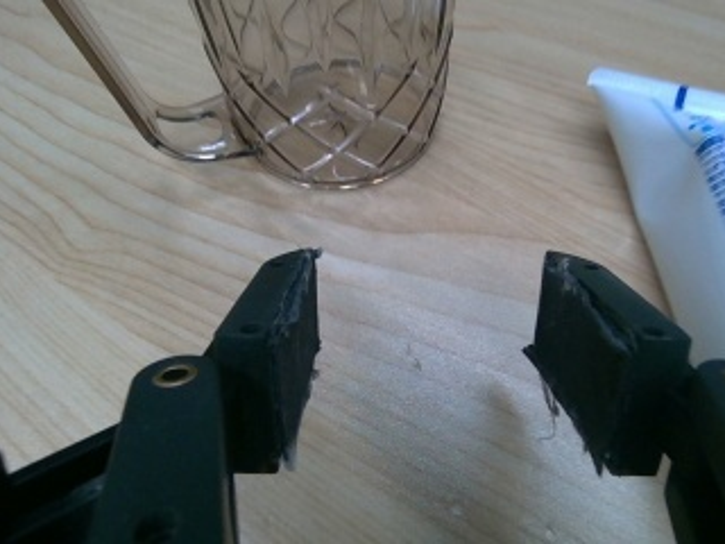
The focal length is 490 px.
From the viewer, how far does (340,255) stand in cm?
14.5

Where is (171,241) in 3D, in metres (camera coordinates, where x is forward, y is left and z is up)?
(0.151, 0.057, 0.009)

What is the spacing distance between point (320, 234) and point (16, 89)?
0.469ft

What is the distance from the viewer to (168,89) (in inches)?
7.57

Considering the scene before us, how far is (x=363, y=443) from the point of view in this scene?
0.378 feet

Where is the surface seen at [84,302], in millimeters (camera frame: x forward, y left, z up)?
(141, 77, -9)

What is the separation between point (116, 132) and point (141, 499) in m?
0.164

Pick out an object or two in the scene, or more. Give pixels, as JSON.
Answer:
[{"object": "clear brownish mug", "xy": [329, 87]}]

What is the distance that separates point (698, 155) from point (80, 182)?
0.607 feet

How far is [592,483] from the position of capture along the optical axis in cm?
10.7

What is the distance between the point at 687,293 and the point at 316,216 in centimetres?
10.3

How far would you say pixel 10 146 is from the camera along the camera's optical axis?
0.587 ft

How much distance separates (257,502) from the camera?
0.360ft

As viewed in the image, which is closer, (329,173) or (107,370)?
(107,370)

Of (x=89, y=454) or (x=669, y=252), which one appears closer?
(x=89, y=454)

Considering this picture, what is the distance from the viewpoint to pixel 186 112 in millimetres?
169

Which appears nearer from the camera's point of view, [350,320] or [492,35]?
[350,320]

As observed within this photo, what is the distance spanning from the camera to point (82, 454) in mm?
66
